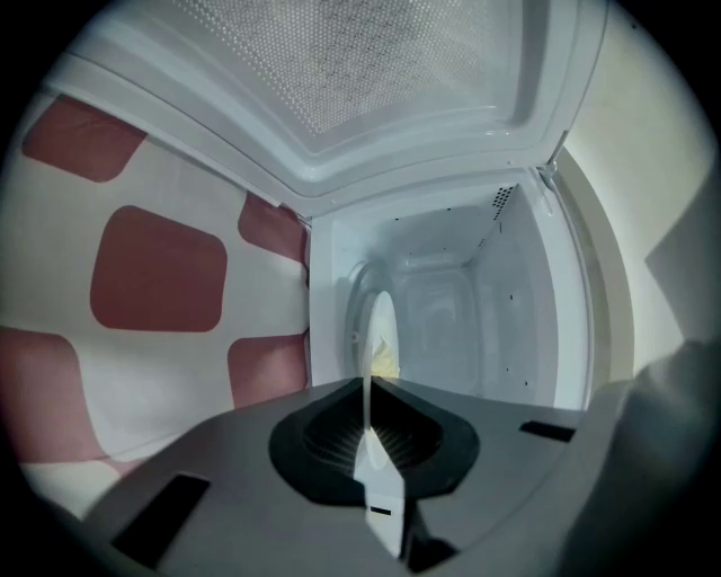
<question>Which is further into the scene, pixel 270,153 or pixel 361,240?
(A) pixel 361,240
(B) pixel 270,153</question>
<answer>(A)</answer>
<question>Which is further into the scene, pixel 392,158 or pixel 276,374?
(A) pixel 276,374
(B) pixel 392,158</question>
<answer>(A)</answer>
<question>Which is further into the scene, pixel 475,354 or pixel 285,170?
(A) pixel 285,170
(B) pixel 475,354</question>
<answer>(B)</answer>
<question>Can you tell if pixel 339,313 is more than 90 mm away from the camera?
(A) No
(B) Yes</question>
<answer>(B)</answer>
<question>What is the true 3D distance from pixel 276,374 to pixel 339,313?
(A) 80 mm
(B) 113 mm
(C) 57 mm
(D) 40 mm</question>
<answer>(A)</answer>
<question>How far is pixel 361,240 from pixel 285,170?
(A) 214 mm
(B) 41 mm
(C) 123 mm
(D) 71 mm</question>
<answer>(C)</answer>
